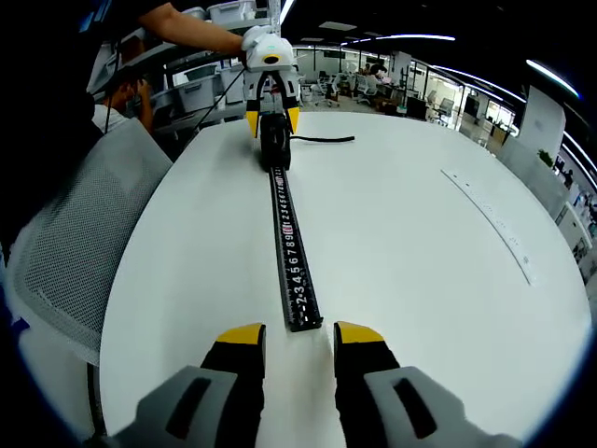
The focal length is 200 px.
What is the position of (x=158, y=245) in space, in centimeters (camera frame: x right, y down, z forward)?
(-18.1, 2.0, 19.9)

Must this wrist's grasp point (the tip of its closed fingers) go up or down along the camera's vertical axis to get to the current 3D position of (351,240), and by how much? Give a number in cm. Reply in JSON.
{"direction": "up", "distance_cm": 5.1}

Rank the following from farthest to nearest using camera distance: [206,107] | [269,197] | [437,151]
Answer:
[206,107] → [437,151] → [269,197]

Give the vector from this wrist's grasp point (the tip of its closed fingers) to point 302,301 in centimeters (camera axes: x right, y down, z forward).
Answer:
(-0.4, -0.6, 2.2)

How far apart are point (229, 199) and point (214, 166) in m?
0.12

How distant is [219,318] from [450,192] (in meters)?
0.39

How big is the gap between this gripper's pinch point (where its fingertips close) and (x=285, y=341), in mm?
32

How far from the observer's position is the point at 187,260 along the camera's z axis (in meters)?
0.19

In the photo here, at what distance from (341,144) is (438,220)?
25.7 cm

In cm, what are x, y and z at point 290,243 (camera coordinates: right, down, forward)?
(-1.1, 1.3, 19.2)

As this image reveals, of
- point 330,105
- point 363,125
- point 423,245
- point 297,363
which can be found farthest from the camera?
point 330,105

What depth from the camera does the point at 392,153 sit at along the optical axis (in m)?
0.37

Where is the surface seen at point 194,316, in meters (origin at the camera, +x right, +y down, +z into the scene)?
(-0.096, 0.077, 0.145)

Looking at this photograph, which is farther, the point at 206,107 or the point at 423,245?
the point at 206,107

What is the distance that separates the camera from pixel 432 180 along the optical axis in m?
0.30

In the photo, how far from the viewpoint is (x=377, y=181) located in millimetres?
286

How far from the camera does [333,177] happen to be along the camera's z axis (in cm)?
29.1

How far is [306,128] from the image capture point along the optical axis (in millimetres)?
464

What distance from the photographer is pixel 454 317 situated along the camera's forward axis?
0.444 feet

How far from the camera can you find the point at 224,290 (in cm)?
16.5

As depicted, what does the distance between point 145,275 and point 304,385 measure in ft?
0.65

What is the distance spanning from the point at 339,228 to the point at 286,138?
6.40 inches

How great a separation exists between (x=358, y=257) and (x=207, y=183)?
0.836 ft

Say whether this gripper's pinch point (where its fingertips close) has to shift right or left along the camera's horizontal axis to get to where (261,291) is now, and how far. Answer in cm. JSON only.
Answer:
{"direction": "left", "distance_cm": 4.0}

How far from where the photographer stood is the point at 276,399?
103mm

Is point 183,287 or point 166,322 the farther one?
point 183,287

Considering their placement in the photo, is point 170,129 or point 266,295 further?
point 170,129
